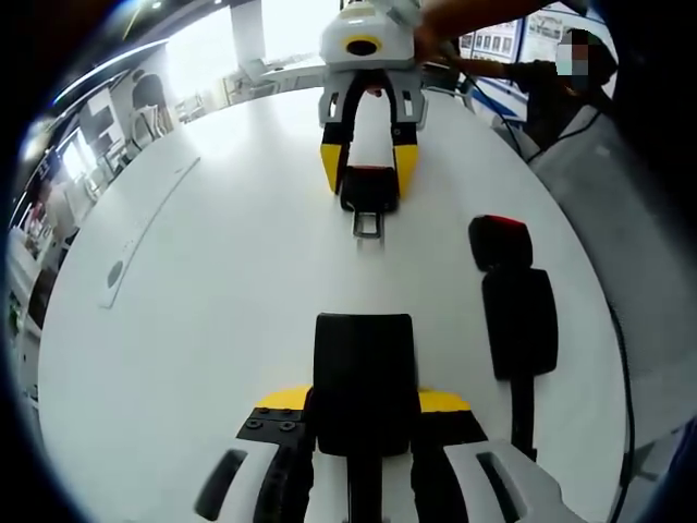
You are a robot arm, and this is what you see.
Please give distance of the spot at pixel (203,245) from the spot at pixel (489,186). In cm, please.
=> 31.6 cm
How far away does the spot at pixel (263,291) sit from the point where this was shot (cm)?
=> 15.8 cm
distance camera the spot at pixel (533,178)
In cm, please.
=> 25.4 cm
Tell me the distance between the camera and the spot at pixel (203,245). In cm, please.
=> 18.4 cm
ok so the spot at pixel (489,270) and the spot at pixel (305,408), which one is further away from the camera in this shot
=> the spot at pixel (489,270)
